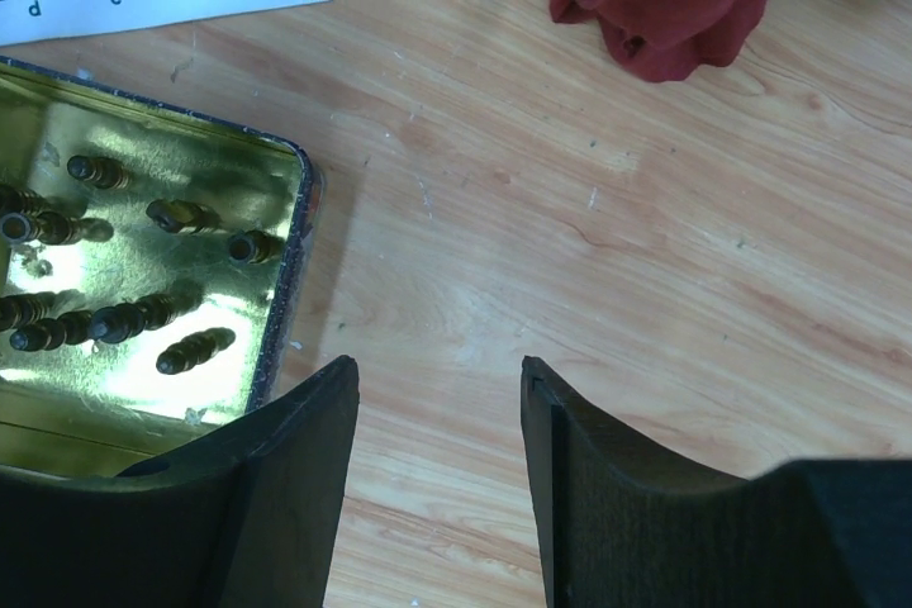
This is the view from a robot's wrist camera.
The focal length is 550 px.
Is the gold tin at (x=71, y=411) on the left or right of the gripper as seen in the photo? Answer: left
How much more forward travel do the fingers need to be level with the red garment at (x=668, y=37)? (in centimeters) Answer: 13.0 cm
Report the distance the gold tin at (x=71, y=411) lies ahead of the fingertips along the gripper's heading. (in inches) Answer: 2.2 in
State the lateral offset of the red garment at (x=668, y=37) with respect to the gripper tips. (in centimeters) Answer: right by 8.5 cm
